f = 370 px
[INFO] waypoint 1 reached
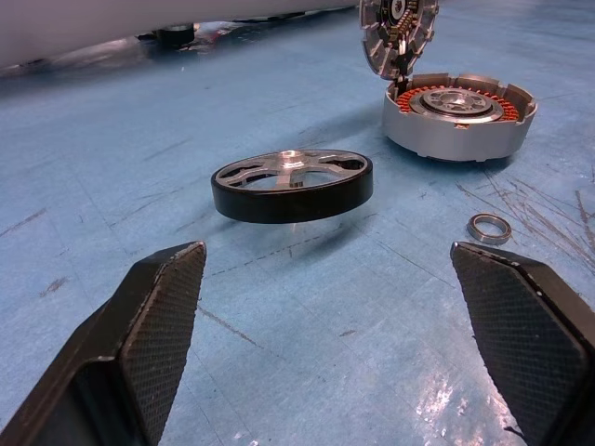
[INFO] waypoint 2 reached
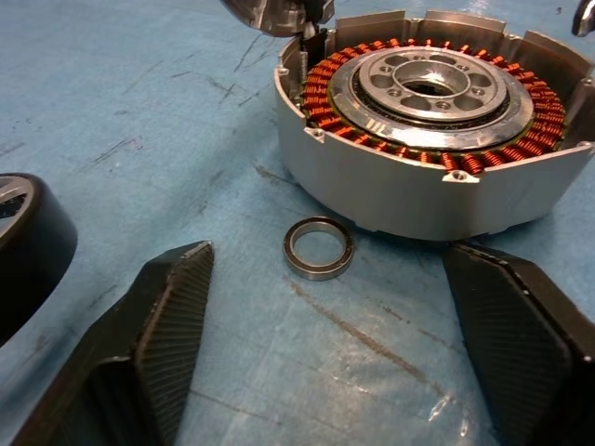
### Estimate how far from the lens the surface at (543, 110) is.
10.7 centimetres

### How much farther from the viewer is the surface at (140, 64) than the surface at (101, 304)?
9.1 centimetres

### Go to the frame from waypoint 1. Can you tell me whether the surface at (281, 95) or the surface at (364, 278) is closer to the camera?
the surface at (364, 278)

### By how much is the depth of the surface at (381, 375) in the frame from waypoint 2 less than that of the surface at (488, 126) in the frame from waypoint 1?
12.9 centimetres

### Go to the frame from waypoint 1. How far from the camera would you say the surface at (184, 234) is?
19.7 centimetres

